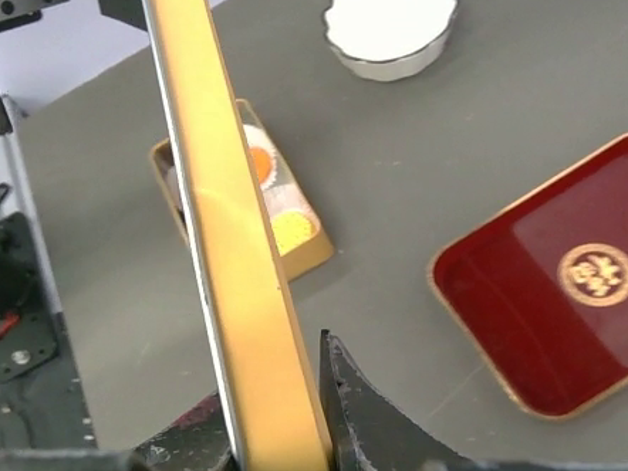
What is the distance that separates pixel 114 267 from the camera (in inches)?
23.15

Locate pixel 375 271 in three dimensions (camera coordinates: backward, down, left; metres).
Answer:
(-0.509, 0.034, -0.056)

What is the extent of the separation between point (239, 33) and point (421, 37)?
23.6 cm

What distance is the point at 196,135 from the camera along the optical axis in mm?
96

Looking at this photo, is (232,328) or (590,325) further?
(590,325)

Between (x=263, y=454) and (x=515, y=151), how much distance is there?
50.6 centimetres

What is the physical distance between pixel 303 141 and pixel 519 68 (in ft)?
0.76

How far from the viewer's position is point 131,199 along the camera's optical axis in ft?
2.05

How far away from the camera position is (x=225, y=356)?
0.08 m

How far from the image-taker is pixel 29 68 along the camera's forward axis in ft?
2.46

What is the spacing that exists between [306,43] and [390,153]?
0.637 ft

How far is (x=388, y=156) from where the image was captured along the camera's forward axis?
563 mm

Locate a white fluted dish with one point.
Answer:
[390, 24]

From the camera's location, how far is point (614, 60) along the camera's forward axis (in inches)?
21.54

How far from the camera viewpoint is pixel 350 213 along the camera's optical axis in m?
0.54

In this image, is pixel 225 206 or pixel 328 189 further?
pixel 328 189

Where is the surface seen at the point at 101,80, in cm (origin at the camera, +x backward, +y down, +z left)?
(-73.1, -20.0, 27.5)
